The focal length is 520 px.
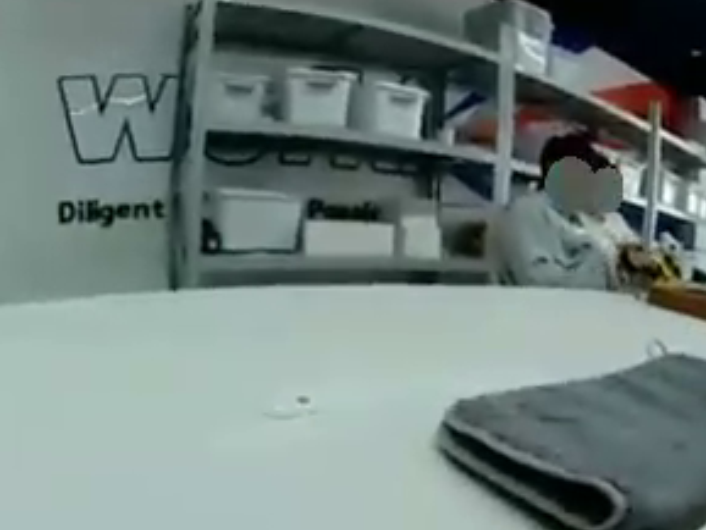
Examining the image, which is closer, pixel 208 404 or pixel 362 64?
pixel 208 404

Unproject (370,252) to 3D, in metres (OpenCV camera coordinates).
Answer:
(0.084, -0.062, 2.570)

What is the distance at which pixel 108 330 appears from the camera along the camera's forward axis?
59.6cm

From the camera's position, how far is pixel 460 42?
8.030 feet

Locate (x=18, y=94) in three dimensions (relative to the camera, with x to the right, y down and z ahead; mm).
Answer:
(-1548, -921, 2024)

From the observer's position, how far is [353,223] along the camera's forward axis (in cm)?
249.6

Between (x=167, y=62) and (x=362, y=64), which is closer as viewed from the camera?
(x=167, y=62)

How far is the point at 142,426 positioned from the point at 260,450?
0.089 meters

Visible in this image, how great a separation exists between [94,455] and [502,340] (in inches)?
20.44

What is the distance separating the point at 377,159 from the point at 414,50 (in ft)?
2.258

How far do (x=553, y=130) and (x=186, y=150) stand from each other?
8.475 ft

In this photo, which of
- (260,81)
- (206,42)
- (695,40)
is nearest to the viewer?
(206,42)

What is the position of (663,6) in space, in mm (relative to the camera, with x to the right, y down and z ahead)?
(2177, -2030, 2938)

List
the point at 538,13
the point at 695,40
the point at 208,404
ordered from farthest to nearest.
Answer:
the point at 695,40
the point at 538,13
the point at 208,404

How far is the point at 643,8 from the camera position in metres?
3.051

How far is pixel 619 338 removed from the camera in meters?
0.742

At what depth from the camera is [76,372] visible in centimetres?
42.8

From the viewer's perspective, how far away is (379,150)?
283.4cm

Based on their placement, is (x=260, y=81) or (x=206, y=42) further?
(x=260, y=81)

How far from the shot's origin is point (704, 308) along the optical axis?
1119 millimetres

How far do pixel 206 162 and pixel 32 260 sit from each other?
974 millimetres

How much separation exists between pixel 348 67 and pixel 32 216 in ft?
5.965

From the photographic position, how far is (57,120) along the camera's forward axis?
7.043ft
